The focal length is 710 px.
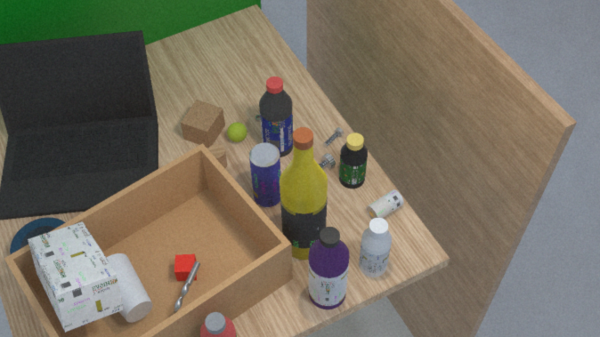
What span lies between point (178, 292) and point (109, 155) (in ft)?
1.10

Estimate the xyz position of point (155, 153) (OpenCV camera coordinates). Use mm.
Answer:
(-283, -30, 1371)

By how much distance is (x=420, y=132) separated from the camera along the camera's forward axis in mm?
1474

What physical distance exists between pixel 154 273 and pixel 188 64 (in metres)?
0.51

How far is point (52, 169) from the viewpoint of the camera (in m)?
1.35

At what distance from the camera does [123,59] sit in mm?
1355

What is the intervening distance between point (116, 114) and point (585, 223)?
5.020ft

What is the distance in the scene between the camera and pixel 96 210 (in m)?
1.16

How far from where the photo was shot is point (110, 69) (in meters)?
1.36

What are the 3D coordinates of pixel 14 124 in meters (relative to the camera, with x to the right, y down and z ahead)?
(-0.572, -0.087, 1.395)

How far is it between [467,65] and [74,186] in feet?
2.47

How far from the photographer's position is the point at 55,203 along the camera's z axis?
1304mm

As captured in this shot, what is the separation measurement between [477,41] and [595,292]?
4.040ft

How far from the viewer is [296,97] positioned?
147.1 centimetres

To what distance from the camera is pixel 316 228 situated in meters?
1.17

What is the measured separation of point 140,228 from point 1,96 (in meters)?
0.40

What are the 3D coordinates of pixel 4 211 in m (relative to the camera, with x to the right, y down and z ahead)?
(-0.551, 0.080, 1.294)

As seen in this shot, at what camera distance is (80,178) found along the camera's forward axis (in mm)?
1337
